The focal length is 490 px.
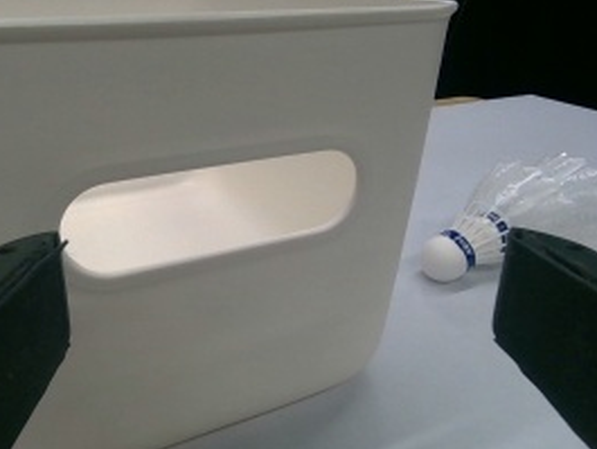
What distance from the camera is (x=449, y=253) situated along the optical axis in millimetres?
281

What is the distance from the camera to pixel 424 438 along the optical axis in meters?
0.19

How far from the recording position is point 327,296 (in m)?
0.17

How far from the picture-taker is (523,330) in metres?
0.10

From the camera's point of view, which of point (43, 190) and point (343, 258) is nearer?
point (43, 190)

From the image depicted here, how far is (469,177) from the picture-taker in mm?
443

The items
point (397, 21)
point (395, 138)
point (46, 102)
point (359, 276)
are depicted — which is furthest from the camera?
point (359, 276)

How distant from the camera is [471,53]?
1453 mm

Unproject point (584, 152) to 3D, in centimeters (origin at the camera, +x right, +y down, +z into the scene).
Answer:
(27.4, -7.0, 51.4)

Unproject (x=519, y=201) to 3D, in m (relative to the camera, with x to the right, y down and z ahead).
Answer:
(0.123, -0.013, 0.295)

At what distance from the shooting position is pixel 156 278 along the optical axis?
0.438ft

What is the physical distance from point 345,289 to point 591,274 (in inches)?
4.04

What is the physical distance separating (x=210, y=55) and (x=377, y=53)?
50mm

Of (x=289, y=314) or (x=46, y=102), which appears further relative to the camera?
(x=289, y=314)

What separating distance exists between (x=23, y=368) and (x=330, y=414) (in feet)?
0.49

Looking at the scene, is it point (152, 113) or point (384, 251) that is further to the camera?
point (384, 251)

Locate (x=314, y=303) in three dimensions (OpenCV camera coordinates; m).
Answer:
(0.005, 0.027, 0.173)

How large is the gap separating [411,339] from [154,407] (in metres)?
0.13

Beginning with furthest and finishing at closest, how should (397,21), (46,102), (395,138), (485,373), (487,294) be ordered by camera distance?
(487,294) → (485,373) → (395,138) → (397,21) → (46,102)

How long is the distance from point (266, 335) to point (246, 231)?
15.4 centimetres

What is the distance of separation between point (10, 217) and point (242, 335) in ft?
0.27

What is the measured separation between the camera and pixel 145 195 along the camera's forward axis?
0.36 meters

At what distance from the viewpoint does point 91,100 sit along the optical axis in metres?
0.10
